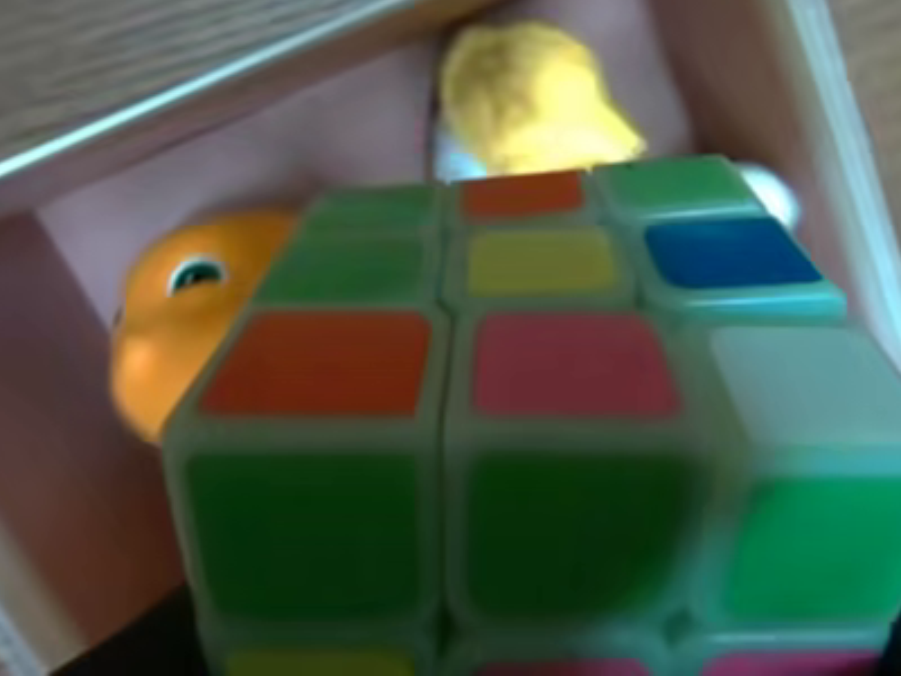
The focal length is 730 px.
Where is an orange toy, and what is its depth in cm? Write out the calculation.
Pixel: (179, 305)
Opposite edges: (116, 402), (234, 213)
Size in pixels = √((234 − 116)² + (402 − 213)²) = 223 px
True size ≈ 5.0 cm
Depth = focal length × true size ÷ size in pixels = 730 × 5.0 ÷ 223 = 16.4 cm
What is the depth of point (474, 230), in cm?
8.0
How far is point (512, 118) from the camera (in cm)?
17.5
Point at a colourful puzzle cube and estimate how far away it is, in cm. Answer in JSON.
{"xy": [559, 431], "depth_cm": 5.2}
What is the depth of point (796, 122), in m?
0.16
